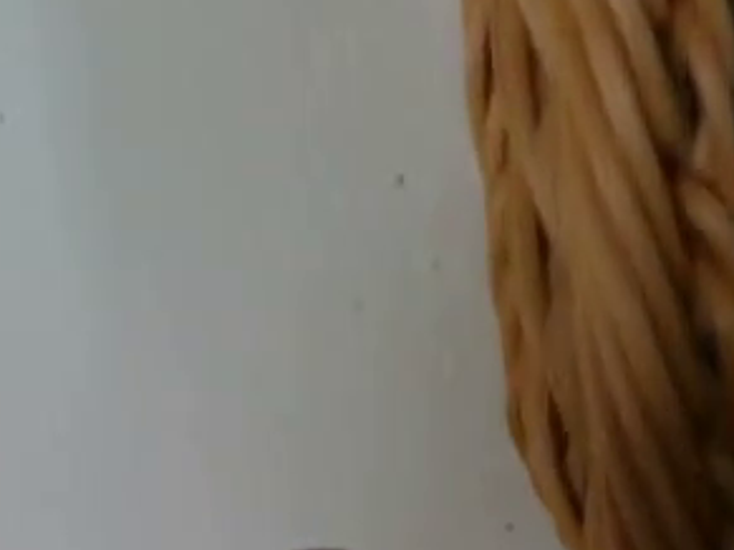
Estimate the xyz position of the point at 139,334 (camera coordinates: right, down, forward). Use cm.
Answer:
(-2.7, 0.7, 18.3)

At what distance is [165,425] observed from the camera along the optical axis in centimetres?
18.5

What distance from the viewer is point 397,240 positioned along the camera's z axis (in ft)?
0.653

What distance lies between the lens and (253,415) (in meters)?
0.190

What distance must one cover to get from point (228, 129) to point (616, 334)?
6.4 centimetres

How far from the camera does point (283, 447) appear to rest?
0.631 feet

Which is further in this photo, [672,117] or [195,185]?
[195,185]

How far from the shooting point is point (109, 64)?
18.1 cm

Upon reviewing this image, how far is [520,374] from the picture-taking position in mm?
199

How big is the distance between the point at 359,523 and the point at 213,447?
0.023m

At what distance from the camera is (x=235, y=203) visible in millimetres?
189

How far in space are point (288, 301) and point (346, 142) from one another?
22 millimetres

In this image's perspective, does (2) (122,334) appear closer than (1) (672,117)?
No

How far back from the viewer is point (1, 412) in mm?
176

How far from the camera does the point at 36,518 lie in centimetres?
17.8

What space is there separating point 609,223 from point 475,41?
5.6cm

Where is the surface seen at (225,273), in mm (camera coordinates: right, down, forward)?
(-17, 0, 188)

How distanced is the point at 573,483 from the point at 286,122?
0.057 meters

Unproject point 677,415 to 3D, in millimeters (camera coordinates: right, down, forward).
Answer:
(28, 13, 142)

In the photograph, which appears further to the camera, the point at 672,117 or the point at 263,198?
the point at 263,198

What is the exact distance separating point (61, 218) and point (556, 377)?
6.2 centimetres
